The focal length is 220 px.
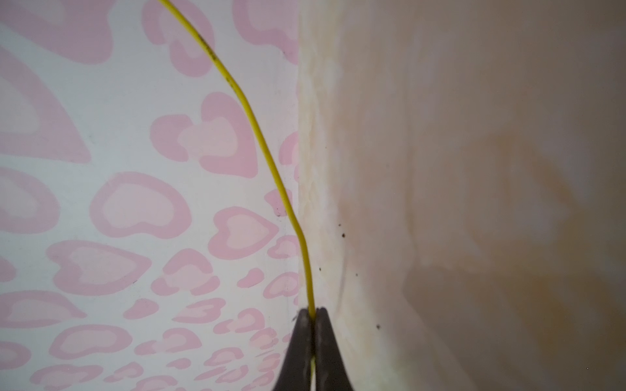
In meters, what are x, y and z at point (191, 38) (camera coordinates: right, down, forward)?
(-0.076, -0.095, 0.139)

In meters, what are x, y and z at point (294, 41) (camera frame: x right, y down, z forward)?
(-0.012, -0.105, 0.159)

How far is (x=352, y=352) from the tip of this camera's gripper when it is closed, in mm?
61

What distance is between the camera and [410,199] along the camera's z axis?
2.59 inches

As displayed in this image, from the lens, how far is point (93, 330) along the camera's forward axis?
0.810 ft

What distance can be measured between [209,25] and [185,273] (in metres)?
0.225

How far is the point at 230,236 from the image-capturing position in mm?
238

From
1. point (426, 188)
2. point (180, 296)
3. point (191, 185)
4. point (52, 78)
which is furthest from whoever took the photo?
point (180, 296)

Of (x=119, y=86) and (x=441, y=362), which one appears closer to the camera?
(x=441, y=362)

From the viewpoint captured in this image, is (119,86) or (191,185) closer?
(119,86)

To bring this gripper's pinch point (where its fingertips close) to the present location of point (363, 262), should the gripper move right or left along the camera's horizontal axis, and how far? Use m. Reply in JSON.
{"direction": "right", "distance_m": 0.025}

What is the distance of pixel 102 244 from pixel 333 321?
0.210 metres

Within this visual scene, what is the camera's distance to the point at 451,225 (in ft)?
0.178

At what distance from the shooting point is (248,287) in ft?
0.978

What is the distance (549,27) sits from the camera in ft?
0.108

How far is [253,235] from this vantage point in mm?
249

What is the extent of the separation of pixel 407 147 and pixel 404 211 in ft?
0.062

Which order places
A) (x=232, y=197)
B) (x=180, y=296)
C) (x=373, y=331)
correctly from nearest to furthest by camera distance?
(x=373, y=331) → (x=232, y=197) → (x=180, y=296)

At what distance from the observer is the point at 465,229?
0.168 ft

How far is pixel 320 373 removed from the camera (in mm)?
62

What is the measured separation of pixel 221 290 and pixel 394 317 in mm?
256

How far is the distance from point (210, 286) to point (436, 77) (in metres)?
0.297

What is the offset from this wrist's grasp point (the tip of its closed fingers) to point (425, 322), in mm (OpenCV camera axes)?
(37, -13, -25)

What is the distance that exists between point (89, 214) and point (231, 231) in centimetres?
11.3

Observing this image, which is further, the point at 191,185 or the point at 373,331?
the point at 191,185

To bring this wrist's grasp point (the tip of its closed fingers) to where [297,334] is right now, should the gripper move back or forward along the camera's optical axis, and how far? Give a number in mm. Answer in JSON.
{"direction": "back", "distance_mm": 18}

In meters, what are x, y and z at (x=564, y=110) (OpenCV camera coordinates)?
(0.038, -0.012, 0.033)
